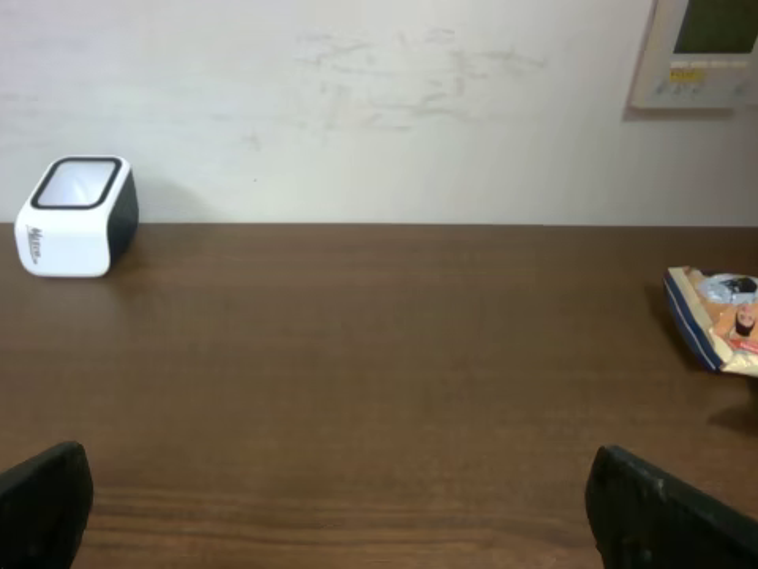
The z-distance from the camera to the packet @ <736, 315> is 15.6 inches.
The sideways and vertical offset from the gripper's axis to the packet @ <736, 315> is 12.2 inches right and 4.6 inches down.
